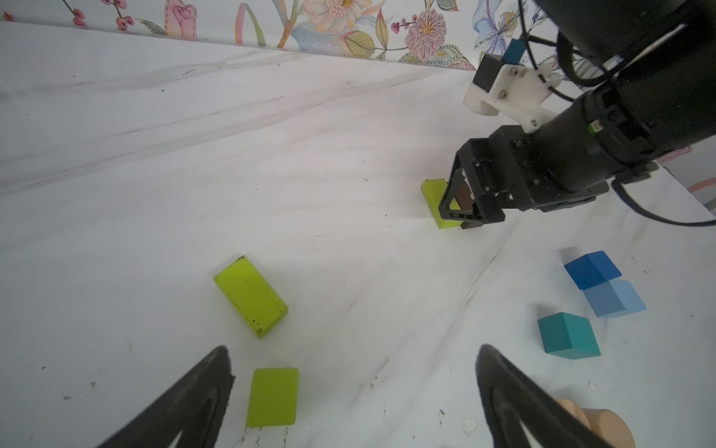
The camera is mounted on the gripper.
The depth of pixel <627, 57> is 142 millimetres.
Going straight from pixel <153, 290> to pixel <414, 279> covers 233 millimetres.
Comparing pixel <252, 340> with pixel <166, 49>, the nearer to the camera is pixel <252, 340>.
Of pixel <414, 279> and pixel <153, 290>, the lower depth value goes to pixel <153, 290>.
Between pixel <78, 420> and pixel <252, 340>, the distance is 107 millimetres.
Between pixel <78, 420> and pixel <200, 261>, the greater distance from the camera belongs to pixel <200, 261>.
